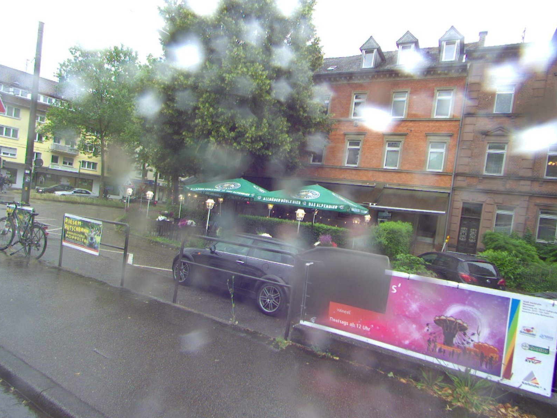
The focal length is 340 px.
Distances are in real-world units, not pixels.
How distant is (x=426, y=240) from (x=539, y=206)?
6380 millimetres

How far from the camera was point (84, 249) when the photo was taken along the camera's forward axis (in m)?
6.29

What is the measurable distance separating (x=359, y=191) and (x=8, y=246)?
21.0m

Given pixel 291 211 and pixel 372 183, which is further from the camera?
pixel 291 211

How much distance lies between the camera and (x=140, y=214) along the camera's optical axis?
17467 mm

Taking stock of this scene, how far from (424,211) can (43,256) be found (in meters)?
19.0

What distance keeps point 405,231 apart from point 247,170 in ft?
40.7

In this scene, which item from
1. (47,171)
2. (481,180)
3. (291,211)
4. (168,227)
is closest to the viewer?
(168,227)

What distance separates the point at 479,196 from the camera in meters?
21.9

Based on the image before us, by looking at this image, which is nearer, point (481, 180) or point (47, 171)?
point (481, 180)

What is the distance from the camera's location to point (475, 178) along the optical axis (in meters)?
22.1

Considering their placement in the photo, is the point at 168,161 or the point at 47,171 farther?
the point at 47,171

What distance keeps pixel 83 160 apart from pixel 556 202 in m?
58.3

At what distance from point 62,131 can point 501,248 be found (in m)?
35.4

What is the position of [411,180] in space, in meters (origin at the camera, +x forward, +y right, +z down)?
(23.88, 9.02, -1.86)

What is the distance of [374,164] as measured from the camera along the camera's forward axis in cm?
2501

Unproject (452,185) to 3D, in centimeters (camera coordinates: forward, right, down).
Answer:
(2270, 1117, -143)

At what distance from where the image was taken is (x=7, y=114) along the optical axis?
420cm

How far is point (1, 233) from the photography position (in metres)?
7.33

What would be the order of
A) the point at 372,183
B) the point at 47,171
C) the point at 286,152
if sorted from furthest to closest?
the point at 47,171
the point at 372,183
the point at 286,152

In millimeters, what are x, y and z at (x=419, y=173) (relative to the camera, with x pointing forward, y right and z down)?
(23658, 9473, -2261)

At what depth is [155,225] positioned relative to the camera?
1842 cm

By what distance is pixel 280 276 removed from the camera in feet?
21.3
